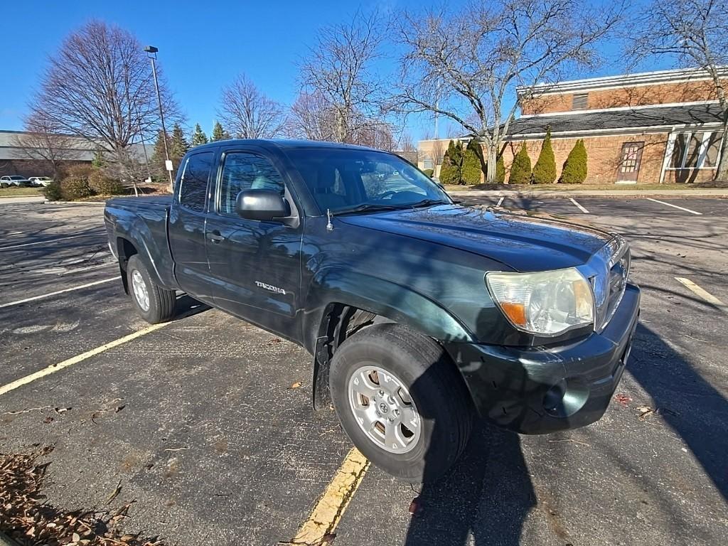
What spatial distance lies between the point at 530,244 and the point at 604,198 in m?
19.2

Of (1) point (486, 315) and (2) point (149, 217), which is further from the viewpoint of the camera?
(2) point (149, 217)

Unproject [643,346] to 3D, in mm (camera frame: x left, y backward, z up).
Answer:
(-2590, -3523, -683)

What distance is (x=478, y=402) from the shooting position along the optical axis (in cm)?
178

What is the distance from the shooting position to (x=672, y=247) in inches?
295

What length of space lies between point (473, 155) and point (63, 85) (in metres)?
31.4

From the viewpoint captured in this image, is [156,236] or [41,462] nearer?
[41,462]

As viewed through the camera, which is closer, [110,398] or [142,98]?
[110,398]

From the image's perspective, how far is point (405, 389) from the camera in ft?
6.40

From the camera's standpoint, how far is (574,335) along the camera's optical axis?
179 centimetres

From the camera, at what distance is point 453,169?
29688 millimetres

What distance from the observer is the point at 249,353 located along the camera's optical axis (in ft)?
11.8

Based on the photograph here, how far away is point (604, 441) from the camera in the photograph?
2.35 m

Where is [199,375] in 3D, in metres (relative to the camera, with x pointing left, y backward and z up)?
(1.40, -3.24, -0.87)

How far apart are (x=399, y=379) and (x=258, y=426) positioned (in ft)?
3.93

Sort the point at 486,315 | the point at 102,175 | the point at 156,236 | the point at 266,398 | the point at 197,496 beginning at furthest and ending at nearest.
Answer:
the point at 102,175
the point at 156,236
the point at 266,398
the point at 197,496
the point at 486,315

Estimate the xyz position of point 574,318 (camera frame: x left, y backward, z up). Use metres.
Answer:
(-0.99, -1.78, -0.22)

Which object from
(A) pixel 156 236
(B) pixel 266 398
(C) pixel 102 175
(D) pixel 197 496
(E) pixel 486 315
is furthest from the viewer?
(C) pixel 102 175

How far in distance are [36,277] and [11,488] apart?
19.3ft

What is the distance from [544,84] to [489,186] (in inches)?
305

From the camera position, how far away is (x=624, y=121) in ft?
82.5

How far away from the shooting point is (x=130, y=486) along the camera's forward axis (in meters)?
2.07

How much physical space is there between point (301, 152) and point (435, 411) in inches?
79.5
